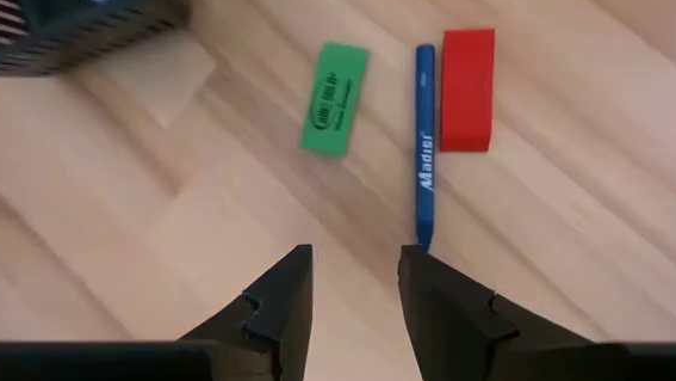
What is the depth value of the green eraser seen at (335, 102), in mm? Roughly is fine.
=> From where the picture was taken, the green eraser seen at (335, 102) is about 171mm away.
What is the depth value of the red eraser seen at (467, 73), in mm? Roughly is fine.
=> From where the picture was taken, the red eraser seen at (467, 73) is about 162mm away.
What is the depth value of point (166, 142), in mm? Roughly is fine.
=> From where the picture was taken, point (166, 142) is about 189mm away.
What is the depth value of the blue pen seen at (423, 143), in mm? Roughly is fine.
=> From where the picture was taken, the blue pen seen at (423, 143) is about 165mm away.
What is the depth value of point (343, 354), in mm? Roughly is fine.
=> From where the picture was taken, point (343, 354) is about 179mm away.
What is the depth value of point (346, 149), in mm? Roughly is fine.
=> From where the picture was taken, point (346, 149) is about 173mm away.
